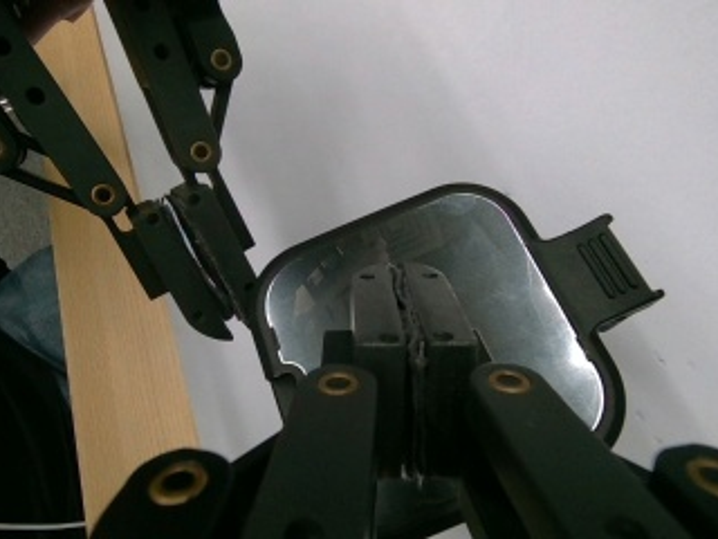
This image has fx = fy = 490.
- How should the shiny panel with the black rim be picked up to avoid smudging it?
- By its rim or side tab
- Find the distance between the black-rimmed lid at <510, 297> and the camera.
- ~11.5 cm
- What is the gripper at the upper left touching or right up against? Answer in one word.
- Lid
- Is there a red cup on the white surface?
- No, there is no red cup there.
